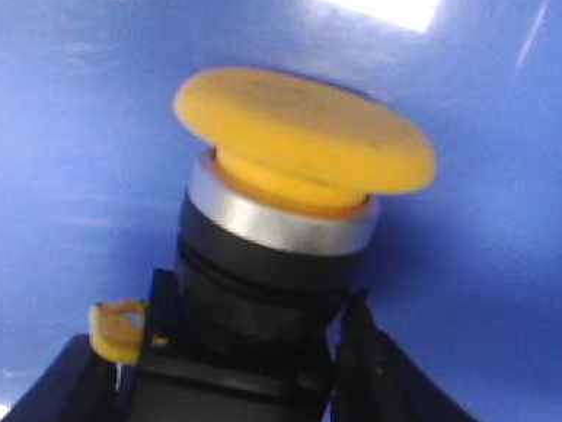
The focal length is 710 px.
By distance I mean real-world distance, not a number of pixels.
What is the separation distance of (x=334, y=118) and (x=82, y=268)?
0.188 ft

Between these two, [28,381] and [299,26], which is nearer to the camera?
[299,26]

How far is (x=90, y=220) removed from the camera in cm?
13.0

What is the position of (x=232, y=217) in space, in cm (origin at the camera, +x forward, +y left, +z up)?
(10.4, 0.7, -0.1)

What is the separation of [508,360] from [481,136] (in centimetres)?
4.6

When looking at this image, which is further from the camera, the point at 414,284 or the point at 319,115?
the point at 414,284

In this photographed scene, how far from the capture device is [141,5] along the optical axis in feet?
0.382

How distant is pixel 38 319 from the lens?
0.138 metres

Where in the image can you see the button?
(305, 141)

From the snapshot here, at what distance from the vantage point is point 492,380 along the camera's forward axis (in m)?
0.145

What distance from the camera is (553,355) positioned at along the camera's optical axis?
14.3 centimetres

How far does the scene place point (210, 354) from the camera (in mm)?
109

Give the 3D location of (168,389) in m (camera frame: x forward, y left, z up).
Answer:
(0.107, 0.017, -0.027)

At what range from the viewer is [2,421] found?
8.9 cm

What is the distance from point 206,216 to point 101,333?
25 millimetres

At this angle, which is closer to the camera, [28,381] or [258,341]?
[258,341]

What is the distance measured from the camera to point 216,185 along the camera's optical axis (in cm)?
10.5

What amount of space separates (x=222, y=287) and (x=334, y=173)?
2.4 cm
